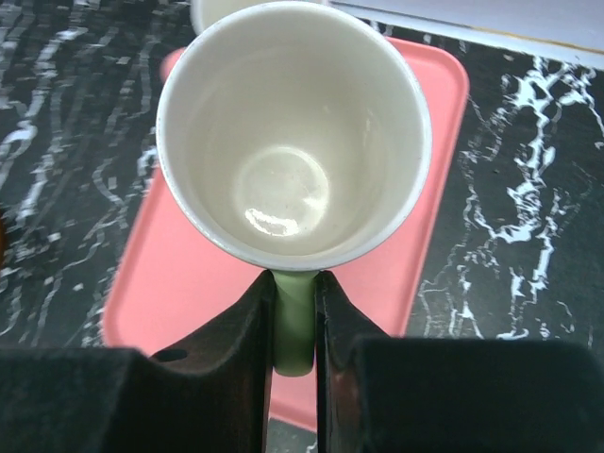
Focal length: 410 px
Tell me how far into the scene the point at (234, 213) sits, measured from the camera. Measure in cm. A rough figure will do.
16
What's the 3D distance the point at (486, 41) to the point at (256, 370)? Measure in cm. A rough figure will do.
35
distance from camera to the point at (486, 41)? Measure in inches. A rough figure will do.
13
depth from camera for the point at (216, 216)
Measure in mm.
135
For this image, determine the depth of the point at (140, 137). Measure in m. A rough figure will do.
0.36
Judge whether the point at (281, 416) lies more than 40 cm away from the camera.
no
